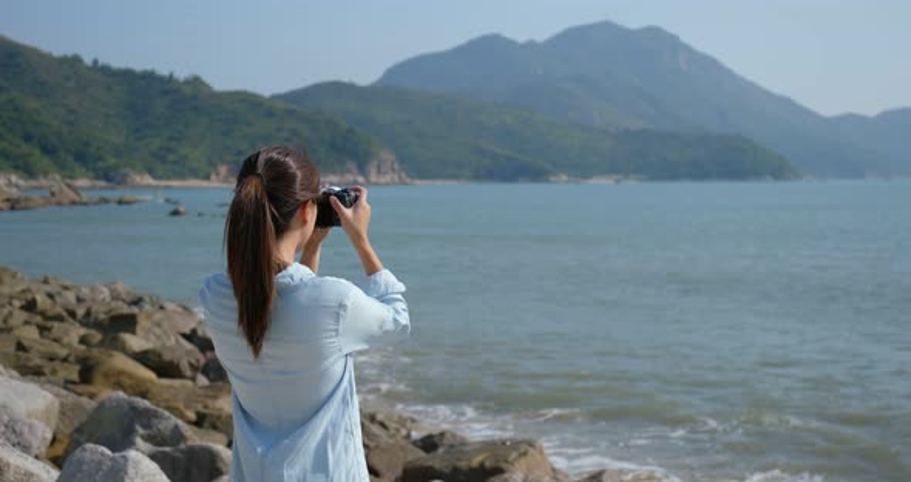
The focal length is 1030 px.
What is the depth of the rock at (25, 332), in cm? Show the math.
Edges: (11, 331), (40, 334)
Real size ≈ 36.1 cm
Apparent size = √((40 − 11)² + (334 − 331)²) = 29 px
Depth = focal length × real size ÷ apparent size = 1030 × 36.1 ÷ 29 = 1282.2 cm
